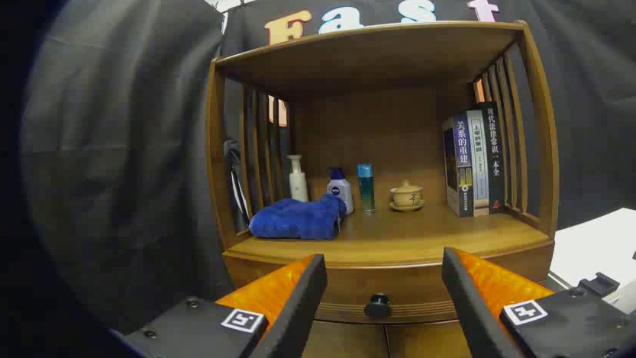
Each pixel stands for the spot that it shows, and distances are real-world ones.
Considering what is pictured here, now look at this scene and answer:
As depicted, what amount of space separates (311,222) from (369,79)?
0.41m

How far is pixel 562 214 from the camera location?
0.79 m

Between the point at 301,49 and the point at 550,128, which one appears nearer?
the point at 550,128

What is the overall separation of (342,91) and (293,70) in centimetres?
20.9

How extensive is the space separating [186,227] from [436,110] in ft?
3.74

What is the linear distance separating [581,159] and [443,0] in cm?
130.0

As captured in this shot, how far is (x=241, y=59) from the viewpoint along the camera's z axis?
0.41m

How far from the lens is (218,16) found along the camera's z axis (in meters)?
1.25

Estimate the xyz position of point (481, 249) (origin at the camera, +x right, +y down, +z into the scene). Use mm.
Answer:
(236, 134, 300)

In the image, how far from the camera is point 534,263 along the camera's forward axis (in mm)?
250

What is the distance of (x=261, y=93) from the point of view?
0.60 meters

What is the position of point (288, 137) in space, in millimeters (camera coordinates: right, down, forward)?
(-90, -138, 727)

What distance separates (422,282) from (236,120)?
1.20 metres

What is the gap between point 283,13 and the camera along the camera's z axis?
118.3 centimetres

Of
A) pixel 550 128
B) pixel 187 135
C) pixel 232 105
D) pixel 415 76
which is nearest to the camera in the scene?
pixel 550 128

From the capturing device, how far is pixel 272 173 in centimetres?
63.3

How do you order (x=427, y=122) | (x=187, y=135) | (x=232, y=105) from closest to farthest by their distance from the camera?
(x=427, y=122), (x=187, y=135), (x=232, y=105)

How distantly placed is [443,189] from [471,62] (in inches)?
15.60

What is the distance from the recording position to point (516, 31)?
22.9 centimetres

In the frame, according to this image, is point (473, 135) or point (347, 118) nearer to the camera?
point (473, 135)

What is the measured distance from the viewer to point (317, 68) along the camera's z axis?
47.6cm

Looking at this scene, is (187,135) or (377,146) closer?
(377,146)

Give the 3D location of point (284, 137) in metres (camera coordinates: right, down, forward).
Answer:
(-0.103, -0.139, 0.723)
